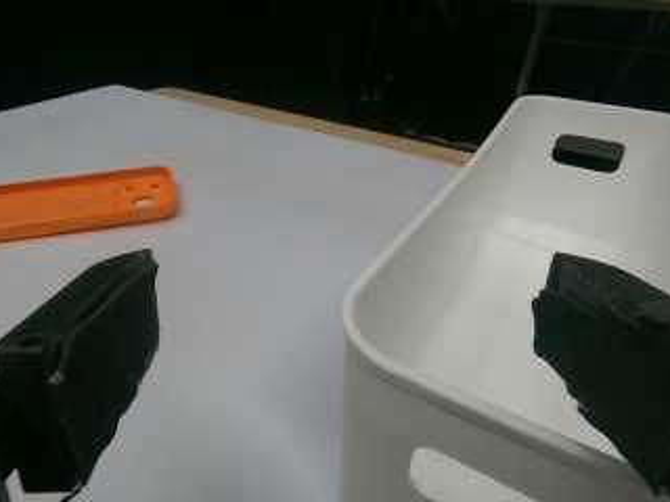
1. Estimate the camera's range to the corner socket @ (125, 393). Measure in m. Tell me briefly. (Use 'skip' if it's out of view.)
skip
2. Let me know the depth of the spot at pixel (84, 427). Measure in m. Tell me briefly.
The spot at pixel (84, 427) sits about 0.065 meters away.
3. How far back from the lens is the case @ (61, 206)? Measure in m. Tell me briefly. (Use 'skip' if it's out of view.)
Estimated at 0.336 meters.
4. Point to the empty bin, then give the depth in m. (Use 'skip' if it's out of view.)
(528, 272), 0.298 meters
